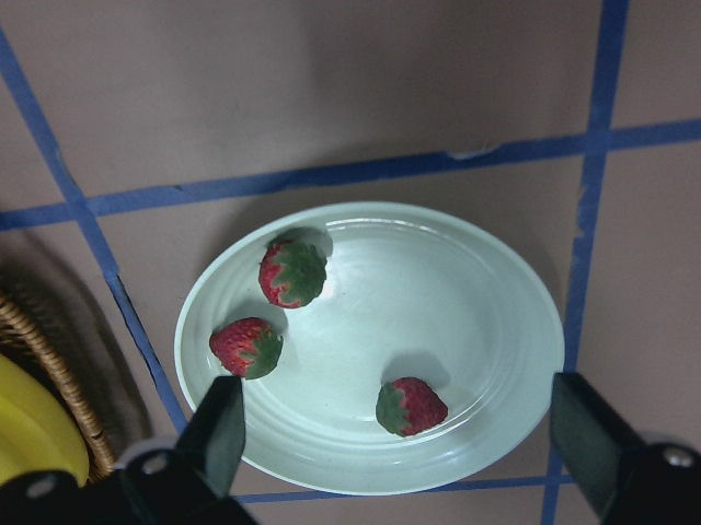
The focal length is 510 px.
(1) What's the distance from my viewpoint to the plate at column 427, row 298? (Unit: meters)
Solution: The depth of the plate at column 427, row 298 is 0.260 meters.
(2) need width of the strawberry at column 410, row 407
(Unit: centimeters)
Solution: The real-world width of the strawberry at column 410, row 407 is close to 3.6 centimeters.
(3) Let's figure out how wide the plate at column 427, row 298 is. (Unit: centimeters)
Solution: The width of the plate at column 427, row 298 is 19.1 centimeters.
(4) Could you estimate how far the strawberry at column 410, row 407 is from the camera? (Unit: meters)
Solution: In this image, the depth of the strawberry at column 410, row 407 is roughly 0.279 meters.
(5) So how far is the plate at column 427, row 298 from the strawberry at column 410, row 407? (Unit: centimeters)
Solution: As the crow flies, the plate at column 427, row 298 to the strawberry at column 410, row 407 is 6.4 centimeters.
